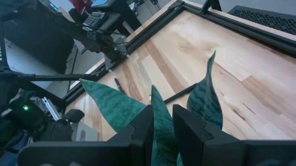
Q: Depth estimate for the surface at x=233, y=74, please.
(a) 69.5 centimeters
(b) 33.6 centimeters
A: (b)
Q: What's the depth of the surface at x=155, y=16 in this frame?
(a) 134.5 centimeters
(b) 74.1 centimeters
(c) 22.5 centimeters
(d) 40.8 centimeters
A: (b)
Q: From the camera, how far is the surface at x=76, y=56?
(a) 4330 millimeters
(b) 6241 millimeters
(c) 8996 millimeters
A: (a)
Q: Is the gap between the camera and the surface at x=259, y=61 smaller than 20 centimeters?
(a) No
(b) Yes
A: (a)
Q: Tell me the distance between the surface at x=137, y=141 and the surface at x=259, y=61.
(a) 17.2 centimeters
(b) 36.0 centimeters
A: (b)
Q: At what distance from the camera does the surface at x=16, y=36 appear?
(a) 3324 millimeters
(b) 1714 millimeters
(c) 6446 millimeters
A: (a)
